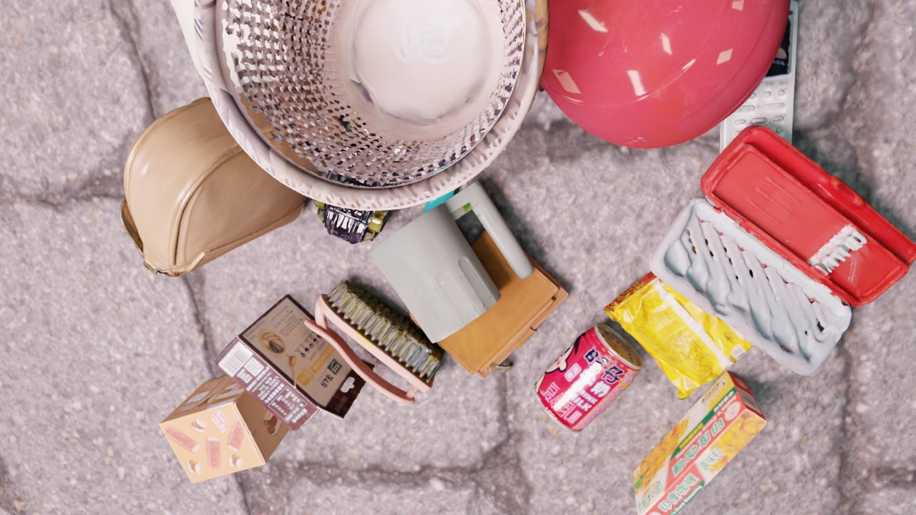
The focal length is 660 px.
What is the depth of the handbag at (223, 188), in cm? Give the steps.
Opposite edges: (146, 267), (299, 193)
Real size ≈ 14.8 cm
Apparent size = √((299 − 146)² + (267 − 193)²) = 170 px
Depth = focal length × real size ÷ apparent size = 660 × 14.8 ÷ 170 = 57.5 cm
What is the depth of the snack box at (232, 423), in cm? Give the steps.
Opposite edges: (188, 478), (264, 407)
Real size ≈ 11.3 cm
Apparent size = √((264 − 188)² + (478 − 407)²) = 104 px
Depth = focal length × real size ÷ apparent size = 660 × 11.3 ÷ 104 = 71.7 cm
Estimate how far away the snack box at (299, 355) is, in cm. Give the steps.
Opposite edges: (249, 325), (342, 418)
Real size ≈ 13.3 cm
Apparent size = √((342 − 249)² + (418 − 325)²) = 132 px
Depth = focal length × real size ÷ apparent size = 660 × 13.3 ÷ 132 = 66.5 cm
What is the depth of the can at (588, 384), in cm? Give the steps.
Opposite edges: (549, 415), (626, 339)
Real size ≈ 10.7 cm
Apparent size = √((626 − 549)² + (415 − 339)²) = 108 px
Depth = focal length × real size ÷ apparent size = 660 × 10.7 ÷ 108 = 65.4 cm
